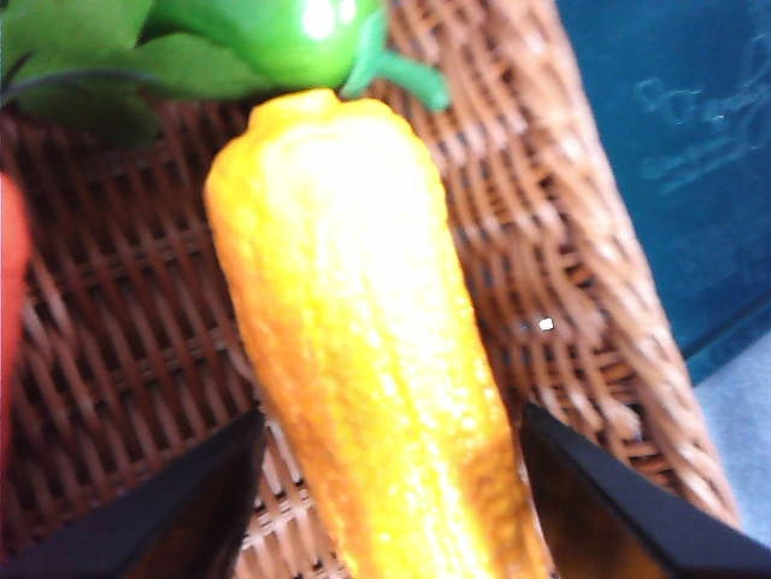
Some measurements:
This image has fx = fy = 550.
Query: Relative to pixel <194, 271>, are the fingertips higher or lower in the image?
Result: The fingertips are lower in the image.
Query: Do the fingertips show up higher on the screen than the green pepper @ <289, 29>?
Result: No.
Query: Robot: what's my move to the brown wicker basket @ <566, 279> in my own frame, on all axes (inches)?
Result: The fingertips need to go 1.4 inches to the right, 1.3 inches up and 0.2 inches forward.
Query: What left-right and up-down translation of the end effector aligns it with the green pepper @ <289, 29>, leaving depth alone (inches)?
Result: Move the gripper 0.8 inches to the left and 3.2 inches up.
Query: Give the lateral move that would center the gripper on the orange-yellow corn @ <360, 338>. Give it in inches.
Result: Best guess: 0.3 inches to the left.
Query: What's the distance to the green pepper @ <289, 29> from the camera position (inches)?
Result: I'd estimate 3.9 inches.
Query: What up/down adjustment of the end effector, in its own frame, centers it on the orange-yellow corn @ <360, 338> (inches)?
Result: I'd say 1.2 inches up.
